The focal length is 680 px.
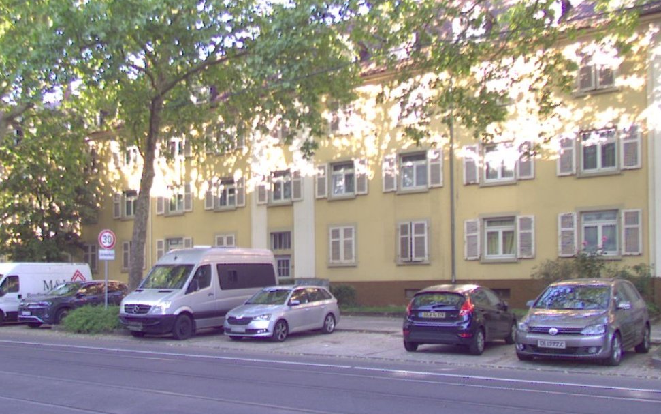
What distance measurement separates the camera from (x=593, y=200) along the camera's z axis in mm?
26372

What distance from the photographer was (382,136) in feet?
100

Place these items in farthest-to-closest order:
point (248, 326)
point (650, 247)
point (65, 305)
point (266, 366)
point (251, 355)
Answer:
point (650, 247) → point (65, 305) → point (248, 326) → point (251, 355) → point (266, 366)

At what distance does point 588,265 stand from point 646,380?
1499cm

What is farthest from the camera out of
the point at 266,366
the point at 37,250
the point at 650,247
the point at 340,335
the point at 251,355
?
the point at 37,250

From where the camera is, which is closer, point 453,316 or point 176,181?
point 453,316

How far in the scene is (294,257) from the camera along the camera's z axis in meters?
32.1

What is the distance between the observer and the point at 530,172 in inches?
1081

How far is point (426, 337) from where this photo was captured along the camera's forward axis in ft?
49.4

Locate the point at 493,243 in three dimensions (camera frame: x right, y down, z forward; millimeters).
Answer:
(6342, 1484, 28434)

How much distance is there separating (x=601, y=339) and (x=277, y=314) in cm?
785

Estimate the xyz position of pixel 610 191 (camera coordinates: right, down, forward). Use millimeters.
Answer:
(9735, -427, 26137)

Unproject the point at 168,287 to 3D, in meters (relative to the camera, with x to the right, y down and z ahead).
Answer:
(-4.54, 2.17, 18.54)

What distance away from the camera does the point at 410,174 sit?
1191 inches

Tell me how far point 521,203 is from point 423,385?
62.5ft

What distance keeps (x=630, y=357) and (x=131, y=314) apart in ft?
39.3

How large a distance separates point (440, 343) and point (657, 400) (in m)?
6.39

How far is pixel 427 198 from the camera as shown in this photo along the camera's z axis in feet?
96.5

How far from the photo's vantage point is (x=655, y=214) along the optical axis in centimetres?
2532

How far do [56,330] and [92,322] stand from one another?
1631mm

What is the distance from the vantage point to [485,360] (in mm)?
14254

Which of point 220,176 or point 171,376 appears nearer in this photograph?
point 171,376
